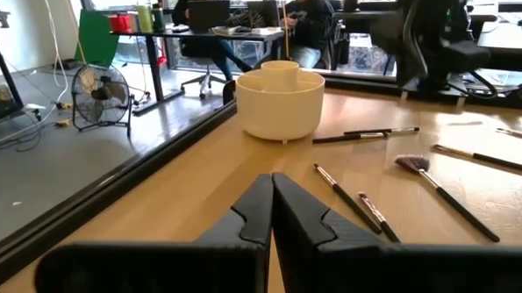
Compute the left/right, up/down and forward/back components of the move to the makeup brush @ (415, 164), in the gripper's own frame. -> 9.0 in to the right, 4.5 in down, 10.3 in forward
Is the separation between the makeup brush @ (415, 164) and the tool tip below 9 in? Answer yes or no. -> no
